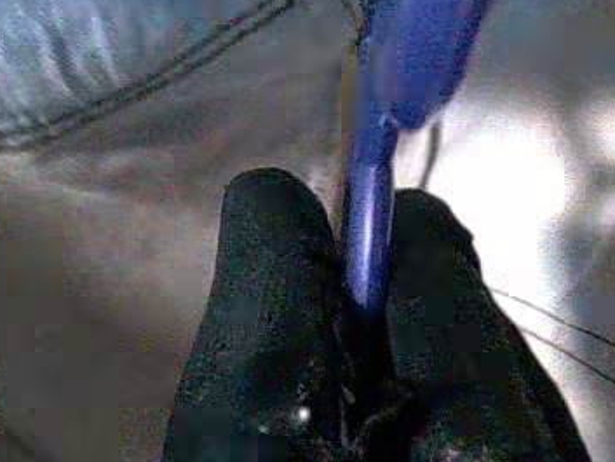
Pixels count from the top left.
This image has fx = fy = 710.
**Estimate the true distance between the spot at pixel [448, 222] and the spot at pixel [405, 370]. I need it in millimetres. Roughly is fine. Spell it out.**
twenty millimetres

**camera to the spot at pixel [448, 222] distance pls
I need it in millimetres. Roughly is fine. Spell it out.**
seventy-nine millimetres

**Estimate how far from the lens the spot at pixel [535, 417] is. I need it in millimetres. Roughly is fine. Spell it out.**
sixty-three millimetres

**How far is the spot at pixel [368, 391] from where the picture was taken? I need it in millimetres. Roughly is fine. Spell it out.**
sixty-seven millimetres

